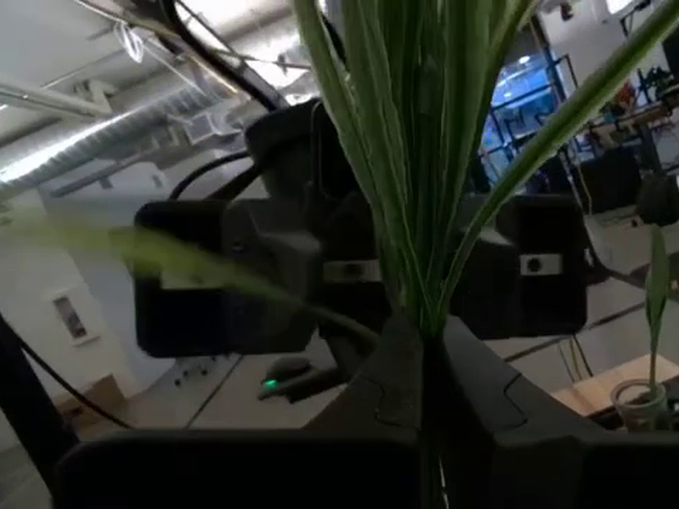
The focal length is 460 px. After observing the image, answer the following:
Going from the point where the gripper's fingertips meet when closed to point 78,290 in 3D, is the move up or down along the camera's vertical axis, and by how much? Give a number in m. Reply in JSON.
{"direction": "down", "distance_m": 0.382}

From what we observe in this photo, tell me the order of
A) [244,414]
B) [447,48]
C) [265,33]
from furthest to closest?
[265,33] > [244,414] > [447,48]

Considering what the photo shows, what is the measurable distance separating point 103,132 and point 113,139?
21.9 centimetres

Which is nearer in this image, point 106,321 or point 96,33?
point 96,33

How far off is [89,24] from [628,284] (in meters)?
4.460

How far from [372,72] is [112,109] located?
5218 millimetres

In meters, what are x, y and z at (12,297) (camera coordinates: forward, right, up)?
(5.241, -3.496, -0.465)

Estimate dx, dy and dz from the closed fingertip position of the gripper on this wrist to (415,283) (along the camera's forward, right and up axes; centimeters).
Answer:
(-0.6, -0.4, 1.3)

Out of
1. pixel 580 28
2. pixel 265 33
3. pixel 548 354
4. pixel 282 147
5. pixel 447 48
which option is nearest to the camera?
pixel 447 48

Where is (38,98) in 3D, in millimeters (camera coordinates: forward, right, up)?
(4086, -2509, 1314)

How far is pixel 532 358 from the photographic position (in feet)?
8.349

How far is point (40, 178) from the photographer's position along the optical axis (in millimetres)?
4963

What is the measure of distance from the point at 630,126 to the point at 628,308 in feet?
9.045

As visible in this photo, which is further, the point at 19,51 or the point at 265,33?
the point at 265,33

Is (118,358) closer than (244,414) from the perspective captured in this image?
No

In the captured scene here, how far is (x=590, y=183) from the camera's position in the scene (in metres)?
4.564

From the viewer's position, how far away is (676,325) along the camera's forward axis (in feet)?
7.181

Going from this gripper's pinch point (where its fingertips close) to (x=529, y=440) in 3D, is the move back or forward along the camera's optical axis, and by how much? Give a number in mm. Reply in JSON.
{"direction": "back", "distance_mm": 56}

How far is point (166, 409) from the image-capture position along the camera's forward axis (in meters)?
4.459

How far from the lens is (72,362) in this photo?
535.4cm

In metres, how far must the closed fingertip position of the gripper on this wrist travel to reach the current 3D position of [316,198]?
0.122

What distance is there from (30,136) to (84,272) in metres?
1.508

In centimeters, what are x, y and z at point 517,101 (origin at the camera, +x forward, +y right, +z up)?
(500.8, 201.6, 173.9)

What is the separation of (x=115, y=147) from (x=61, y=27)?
5.109 ft

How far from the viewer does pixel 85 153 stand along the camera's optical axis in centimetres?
494.2

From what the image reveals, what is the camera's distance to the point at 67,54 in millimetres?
3985

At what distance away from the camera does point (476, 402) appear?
65 millimetres
